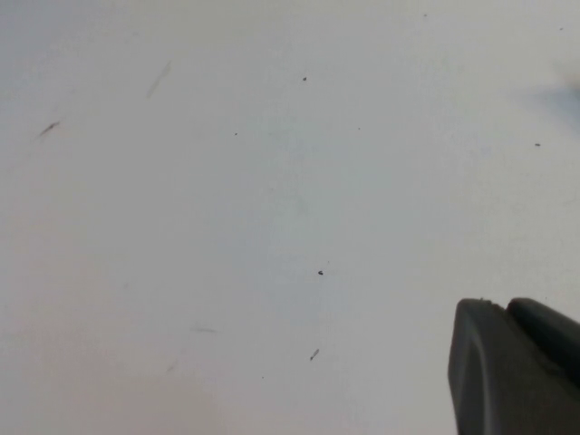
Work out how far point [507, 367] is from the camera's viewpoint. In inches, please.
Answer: 3.3 inches
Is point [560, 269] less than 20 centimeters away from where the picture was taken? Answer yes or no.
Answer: No
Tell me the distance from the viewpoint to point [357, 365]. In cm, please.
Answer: 26.8 centimeters
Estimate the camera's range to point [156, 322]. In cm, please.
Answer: 30.6 centimeters
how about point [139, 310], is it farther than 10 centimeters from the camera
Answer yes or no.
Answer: Yes
